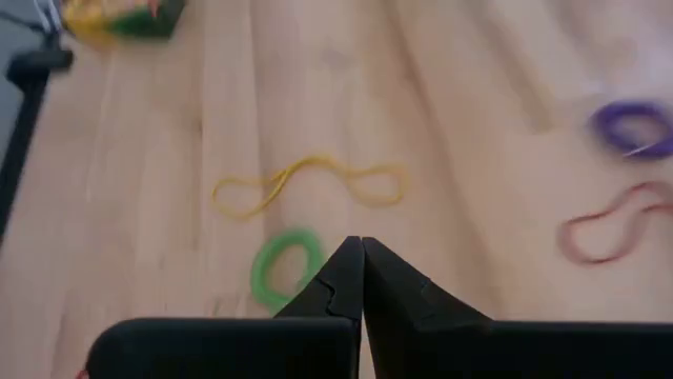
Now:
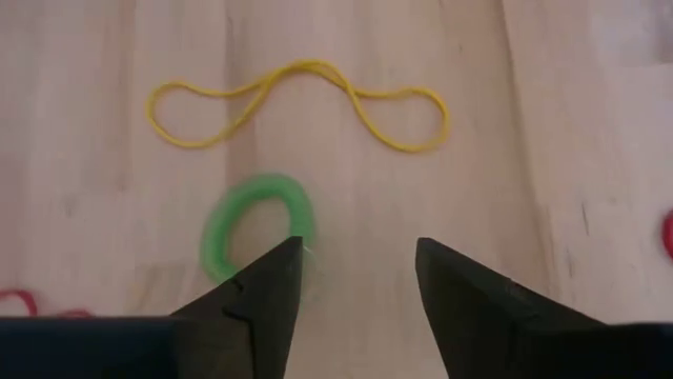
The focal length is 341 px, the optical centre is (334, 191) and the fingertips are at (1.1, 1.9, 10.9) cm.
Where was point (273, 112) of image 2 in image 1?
[292, 189]
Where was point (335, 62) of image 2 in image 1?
[330, 154]
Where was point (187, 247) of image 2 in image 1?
[241, 282]
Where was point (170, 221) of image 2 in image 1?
[228, 266]
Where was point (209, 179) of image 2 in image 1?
[253, 236]
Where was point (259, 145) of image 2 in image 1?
[284, 211]
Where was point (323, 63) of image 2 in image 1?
[322, 156]
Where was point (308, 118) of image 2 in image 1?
[315, 191]
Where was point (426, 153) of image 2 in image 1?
[393, 205]
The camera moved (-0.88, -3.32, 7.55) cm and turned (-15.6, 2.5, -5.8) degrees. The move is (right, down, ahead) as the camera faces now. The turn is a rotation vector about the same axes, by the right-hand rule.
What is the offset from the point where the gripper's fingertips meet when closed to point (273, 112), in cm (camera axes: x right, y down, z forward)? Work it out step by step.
Match in image 1: (292, 189)
Lens distortion: small, but there's too little parallax to triangulate reliably
Depth by eye ≈ 16.0 cm
Right of the camera = (x - centre x) * depth / focal length = (273 - 334) * 16.0 / 341 = -2.9 cm
Down from the camera = (y - centre y) * depth / focal length = (112 - 191) * 16.0 / 341 = -3.7 cm
Offset = (right, down, depth) - fingertips = (-2.9, -3.7, 16.0) - (1.1, 1.9, 10.9) = (-4.0, -5.6, 5.1) cm
Between the fingers? no
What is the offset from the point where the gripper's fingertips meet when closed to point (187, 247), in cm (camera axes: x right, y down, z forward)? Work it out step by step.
Match in image 1: (241, 282)
Lens distortion: small
Corrected for the turn = (241, 282) rotated by (15.6, -2.5, 5.8) degrees = (224, 177)
Shift in y = 177 - 247 = -70 px
Pixels from centre = 177 - 191 = -14 px
Depth = (focal length * move down - pixels from centre * move ahead) / shift = (341 * (-3.32) - (-14) * 7.55) / (-70) = (-1132.12 - (-105.7)) / (-70) = -1026.42 / (-70) = 14.7 cm
Right of the camera = (x - centre x) * depth / focal length = (187 - 334) * 14.7 / 341 = -6.3 cm
Down from the camera = (y - centre y) * depth / focal length = (247 - 191) * 14.7 / 341 = 2.4 cm
Offset = (right, down, depth) - fingertips = (-6.3, 2.4, 14.7) - (1.1, 1.9, 10.9) = (-7.4, 0.5, 3.8) cm
Between the fingers? no
